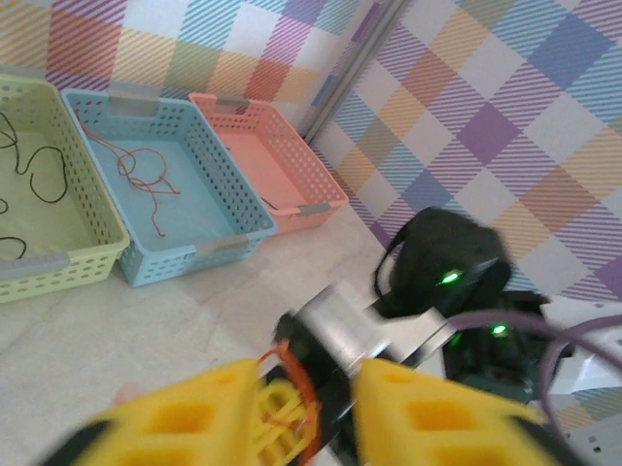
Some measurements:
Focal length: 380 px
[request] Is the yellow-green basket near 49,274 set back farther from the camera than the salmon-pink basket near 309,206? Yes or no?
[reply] No
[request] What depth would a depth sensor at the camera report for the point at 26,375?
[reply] 35.9 cm
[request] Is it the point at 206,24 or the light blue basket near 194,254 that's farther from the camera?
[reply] The point at 206,24
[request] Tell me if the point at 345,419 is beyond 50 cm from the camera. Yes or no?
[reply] No
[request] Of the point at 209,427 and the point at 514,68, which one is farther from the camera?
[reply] The point at 514,68
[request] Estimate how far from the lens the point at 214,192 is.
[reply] 64.1 cm
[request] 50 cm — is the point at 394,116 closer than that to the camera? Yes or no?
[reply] No
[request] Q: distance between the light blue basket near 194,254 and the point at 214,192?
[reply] 20.6 cm
